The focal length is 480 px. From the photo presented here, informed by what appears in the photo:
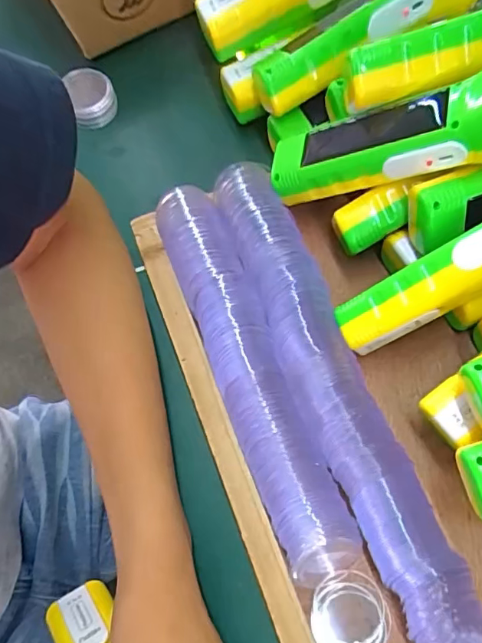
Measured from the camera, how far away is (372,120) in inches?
14.00

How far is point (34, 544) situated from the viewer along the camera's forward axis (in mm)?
412

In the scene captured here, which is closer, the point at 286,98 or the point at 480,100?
the point at 480,100

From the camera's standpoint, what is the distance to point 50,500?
0.42m

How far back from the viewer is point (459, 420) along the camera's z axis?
27.3cm

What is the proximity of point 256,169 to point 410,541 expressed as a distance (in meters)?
0.27

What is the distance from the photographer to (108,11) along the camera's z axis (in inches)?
17.55

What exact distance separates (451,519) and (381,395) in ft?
0.31

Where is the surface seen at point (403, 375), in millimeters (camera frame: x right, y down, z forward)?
(114, 40, 334)

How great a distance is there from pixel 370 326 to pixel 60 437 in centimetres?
31.2

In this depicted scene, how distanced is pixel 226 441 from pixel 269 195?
0.17 m

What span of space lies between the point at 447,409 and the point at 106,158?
1.120 feet

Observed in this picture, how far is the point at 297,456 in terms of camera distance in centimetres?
27.9

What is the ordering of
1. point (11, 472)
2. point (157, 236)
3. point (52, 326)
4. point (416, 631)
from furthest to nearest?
point (11, 472), point (157, 236), point (52, 326), point (416, 631)

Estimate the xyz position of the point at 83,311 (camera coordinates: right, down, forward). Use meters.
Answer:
(-0.099, -0.003, 0.312)

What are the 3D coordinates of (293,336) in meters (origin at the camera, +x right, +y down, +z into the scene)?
(0.034, 0.012, 0.314)

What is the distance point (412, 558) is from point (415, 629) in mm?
43

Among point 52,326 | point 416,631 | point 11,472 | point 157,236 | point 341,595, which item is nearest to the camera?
point 416,631

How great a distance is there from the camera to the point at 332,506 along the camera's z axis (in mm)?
269

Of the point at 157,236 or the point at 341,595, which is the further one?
the point at 157,236

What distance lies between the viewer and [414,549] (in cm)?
24.8

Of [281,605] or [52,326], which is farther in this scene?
[52,326]

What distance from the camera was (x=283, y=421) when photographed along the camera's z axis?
0.29m
